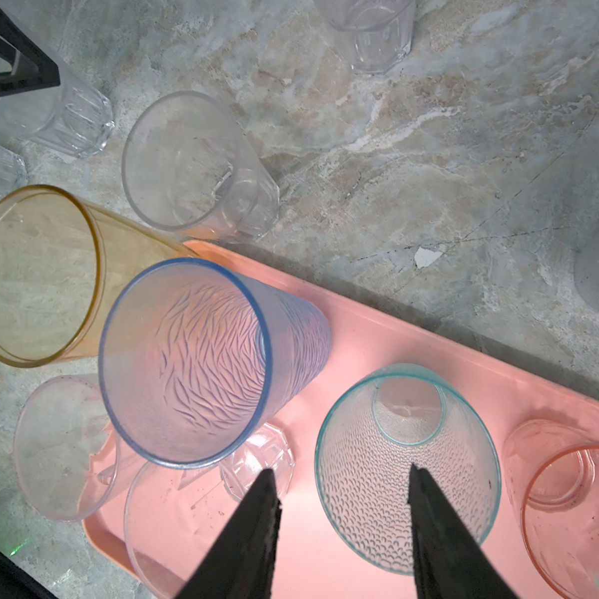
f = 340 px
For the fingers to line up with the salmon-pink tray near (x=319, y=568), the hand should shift 14 mm left.
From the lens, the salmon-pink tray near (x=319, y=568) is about 263 mm away.
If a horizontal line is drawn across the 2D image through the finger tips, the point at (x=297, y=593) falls below it.
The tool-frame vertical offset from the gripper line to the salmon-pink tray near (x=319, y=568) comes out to 207 mm down.
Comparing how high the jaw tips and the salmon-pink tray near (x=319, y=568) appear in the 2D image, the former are higher.
